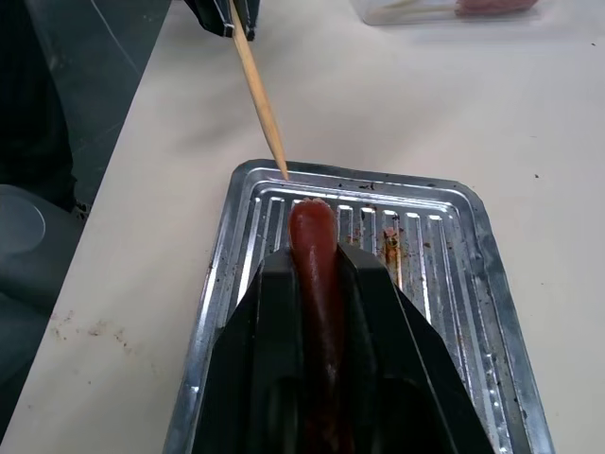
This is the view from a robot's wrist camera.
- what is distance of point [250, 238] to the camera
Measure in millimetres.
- About 194 millimetres
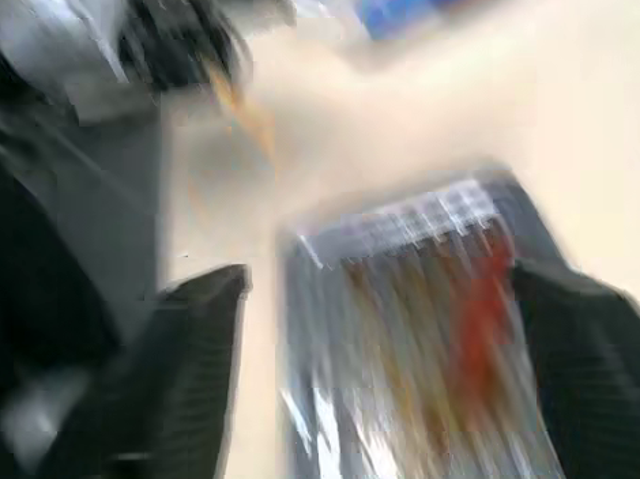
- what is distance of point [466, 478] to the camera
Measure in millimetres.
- About 211 millimetres
